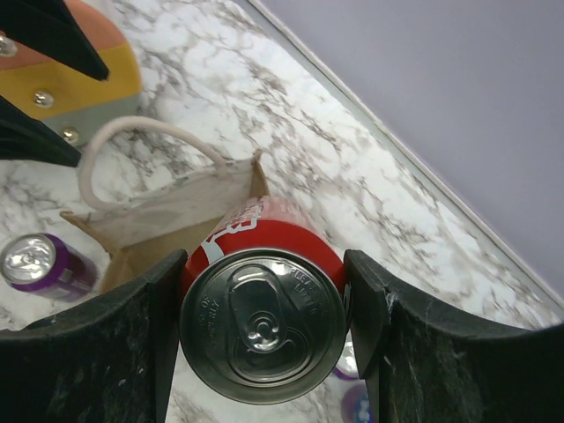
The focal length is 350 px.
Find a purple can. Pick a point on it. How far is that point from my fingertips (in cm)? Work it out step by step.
Where the fingertips would meet: at (267, 255), depth ≈ 14.9 cm
Purple can: at (41, 266), depth ≈ 35.7 cm
Forward = object depth − fingertip depth = 35.7 − 14.9 = 20.8 cm
Right of the fingertips ≈ -24.5 cm
Down from the fingertips ≈ 3.7 cm
Distance = √(forward² + right² + down²) = √(20.8² + (-24.5)² + 3.7²) = 32.4 cm
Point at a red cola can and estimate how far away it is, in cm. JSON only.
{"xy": [263, 313], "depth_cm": 10.7}
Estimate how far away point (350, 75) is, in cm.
64.0
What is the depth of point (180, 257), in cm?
13.1
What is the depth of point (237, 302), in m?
0.107
